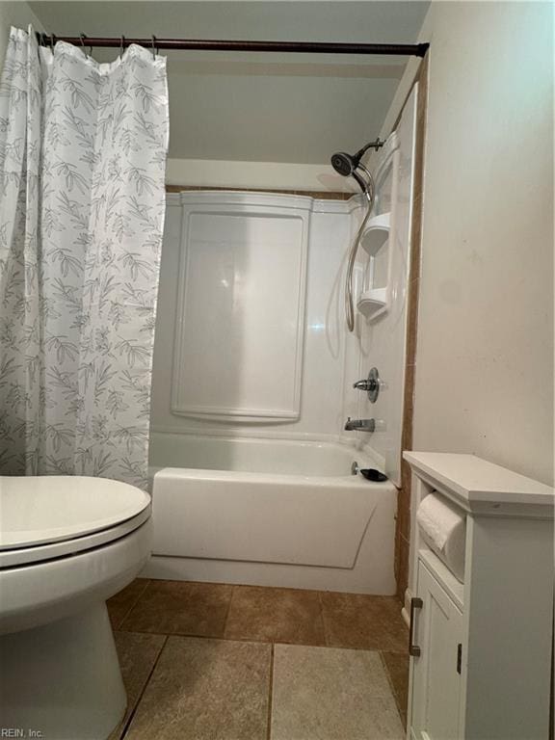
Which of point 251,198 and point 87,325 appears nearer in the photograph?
point 87,325

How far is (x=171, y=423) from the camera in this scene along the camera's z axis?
187 cm

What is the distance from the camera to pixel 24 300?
1.00 m

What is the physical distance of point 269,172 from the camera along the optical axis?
6.13 feet

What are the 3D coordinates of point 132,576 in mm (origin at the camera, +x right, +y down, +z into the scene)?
(-287, 408, 631)

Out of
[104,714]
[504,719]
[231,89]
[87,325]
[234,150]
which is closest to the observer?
[504,719]

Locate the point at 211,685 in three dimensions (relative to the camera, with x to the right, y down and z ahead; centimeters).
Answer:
(-15, 72, 73)

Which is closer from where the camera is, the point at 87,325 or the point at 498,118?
the point at 498,118

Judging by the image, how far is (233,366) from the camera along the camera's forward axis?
1.85m

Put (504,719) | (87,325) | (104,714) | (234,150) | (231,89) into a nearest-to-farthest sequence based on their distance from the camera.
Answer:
(504,719)
(104,714)
(87,325)
(231,89)
(234,150)

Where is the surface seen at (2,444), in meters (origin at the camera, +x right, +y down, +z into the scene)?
(-0.88, 0.24, 1.02)

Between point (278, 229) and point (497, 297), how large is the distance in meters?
1.46

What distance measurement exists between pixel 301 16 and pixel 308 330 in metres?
1.25

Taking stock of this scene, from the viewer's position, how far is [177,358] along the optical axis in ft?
6.13

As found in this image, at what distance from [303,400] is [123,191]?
4.24 feet

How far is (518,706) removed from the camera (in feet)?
1.39

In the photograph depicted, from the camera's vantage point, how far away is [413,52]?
1053 millimetres

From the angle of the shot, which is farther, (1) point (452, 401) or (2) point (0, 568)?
(1) point (452, 401)

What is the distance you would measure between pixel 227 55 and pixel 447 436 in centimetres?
157

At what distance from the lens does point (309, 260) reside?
188 centimetres

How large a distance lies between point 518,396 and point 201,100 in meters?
1.73

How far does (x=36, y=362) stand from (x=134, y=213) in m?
0.57

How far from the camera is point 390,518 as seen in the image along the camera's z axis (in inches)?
42.9
